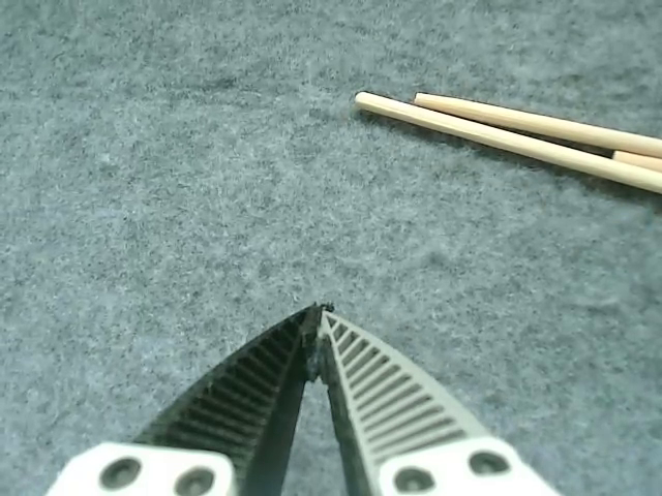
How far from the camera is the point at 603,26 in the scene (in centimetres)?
15.4

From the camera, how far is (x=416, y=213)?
6.12 inches

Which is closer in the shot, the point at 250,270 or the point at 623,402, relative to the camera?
the point at 623,402

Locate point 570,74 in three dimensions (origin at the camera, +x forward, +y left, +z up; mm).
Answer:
(153, -78, 57)

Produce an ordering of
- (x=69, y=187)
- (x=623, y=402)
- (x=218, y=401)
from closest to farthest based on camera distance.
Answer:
(x=218, y=401) < (x=623, y=402) < (x=69, y=187)

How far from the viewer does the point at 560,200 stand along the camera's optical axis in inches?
5.73

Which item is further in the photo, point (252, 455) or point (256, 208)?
point (256, 208)

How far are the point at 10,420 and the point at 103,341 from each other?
48mm

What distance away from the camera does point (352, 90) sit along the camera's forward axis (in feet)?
0.560

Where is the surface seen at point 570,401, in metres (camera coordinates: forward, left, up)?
(0.134, -0.069, -0.044)

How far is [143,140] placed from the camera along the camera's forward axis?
0.189 metres

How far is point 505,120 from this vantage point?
0.498ft

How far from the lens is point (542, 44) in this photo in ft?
0.515

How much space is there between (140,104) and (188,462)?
0.161 meters

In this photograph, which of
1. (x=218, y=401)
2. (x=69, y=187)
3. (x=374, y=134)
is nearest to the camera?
(x=218, y=401)

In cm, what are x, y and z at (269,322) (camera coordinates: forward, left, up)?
(16.0, 2.1, -2.5)

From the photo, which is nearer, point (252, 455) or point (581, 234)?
point (252, 455)

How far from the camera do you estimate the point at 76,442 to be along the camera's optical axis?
0.553ft

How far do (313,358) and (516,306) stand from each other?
65 millimetres

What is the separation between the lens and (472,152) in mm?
155

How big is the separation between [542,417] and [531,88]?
0.104 m

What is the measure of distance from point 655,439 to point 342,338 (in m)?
0.092

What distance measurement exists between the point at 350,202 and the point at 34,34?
6.94 inches
